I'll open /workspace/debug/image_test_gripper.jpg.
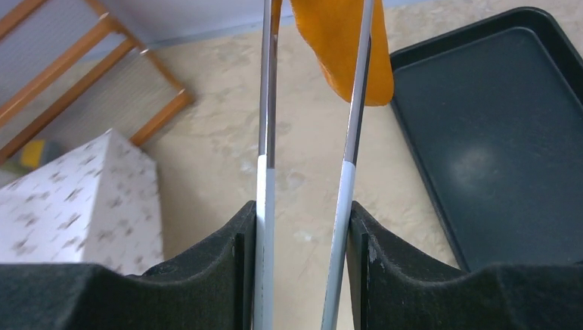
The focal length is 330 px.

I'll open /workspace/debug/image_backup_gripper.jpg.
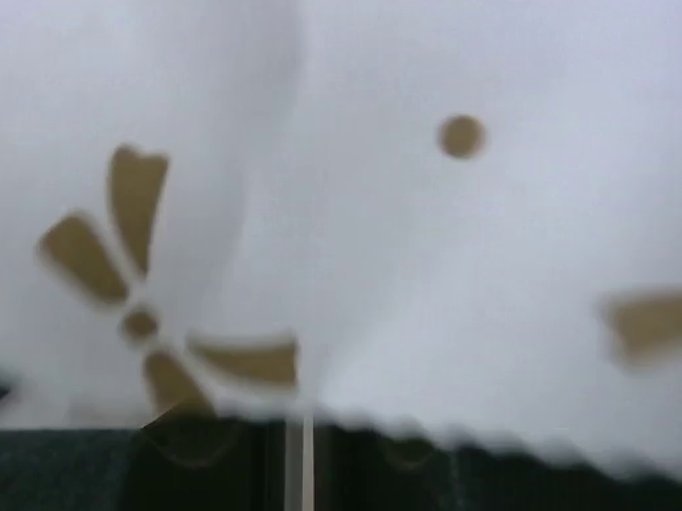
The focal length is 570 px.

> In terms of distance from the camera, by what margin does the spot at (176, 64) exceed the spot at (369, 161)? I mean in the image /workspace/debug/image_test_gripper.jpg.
The spot at (176, 64) is 13.2 cm farther back.
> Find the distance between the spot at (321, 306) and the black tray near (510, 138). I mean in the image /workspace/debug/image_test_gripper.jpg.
32.3 cm
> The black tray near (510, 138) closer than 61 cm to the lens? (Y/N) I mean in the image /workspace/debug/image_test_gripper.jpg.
Y
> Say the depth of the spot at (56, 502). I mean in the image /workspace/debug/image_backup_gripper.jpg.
The camera is 3.1 cm from the spot at (56, 502).
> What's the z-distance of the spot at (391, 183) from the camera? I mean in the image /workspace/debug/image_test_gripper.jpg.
Around 42.6 cm.
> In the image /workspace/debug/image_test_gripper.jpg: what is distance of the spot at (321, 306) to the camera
I'd say 40.0 cm.
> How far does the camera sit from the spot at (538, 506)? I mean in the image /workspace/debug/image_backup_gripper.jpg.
I'd say 3.2 cm.
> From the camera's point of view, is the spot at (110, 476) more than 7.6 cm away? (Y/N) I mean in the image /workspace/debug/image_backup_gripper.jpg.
N
